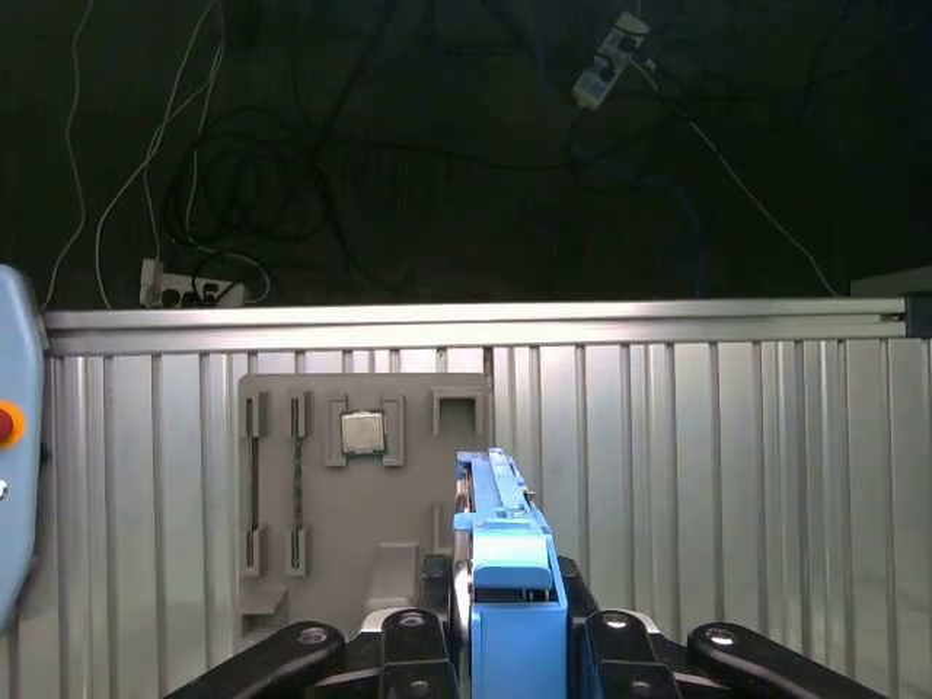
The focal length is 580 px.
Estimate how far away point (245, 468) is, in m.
0.47
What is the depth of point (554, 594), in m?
0.12
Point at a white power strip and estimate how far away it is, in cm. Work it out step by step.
Location: (163, 290)
Edge pixels: (140, 283), (233, 283)
Size in the image = 233 - 140 = 93 px
Real size ≈ 20.0 cm
Distance from the camera = focal length · real size / size in the image = 580 · 20.0 / 93 = 124.7 cm
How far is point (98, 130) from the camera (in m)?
1.30
